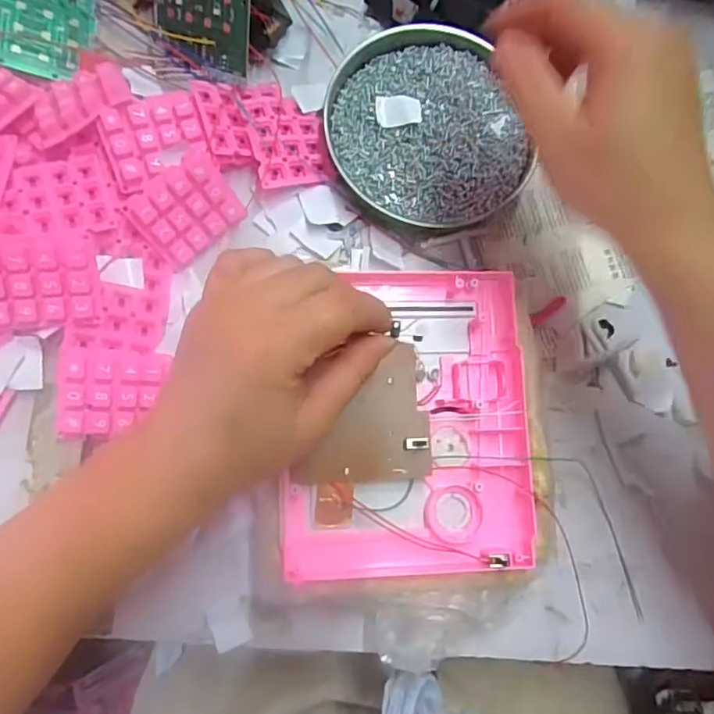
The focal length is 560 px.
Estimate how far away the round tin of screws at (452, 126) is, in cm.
36.1
